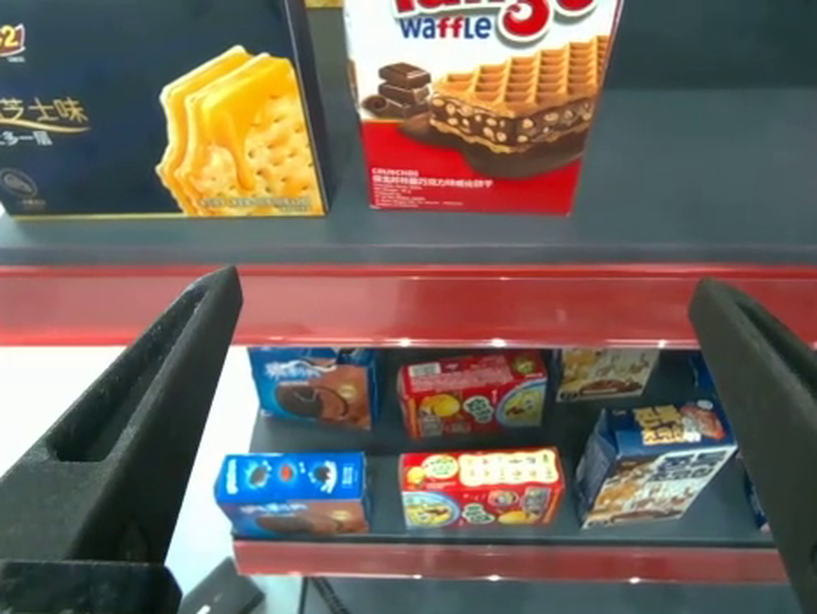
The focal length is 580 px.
In the real world, how long is the cracker box @ (467, 487) (mm)? No need to be exact.
Answer: around 133mm
At what distance from the camera does the wafer box @ (476, 71) appear (mm)? No need to be exact.
Answer: around 205mm
Let me know the length of the blue pack @ (287, 494). Report lengths in mm. No need to be exact.
Answer: around 126mm
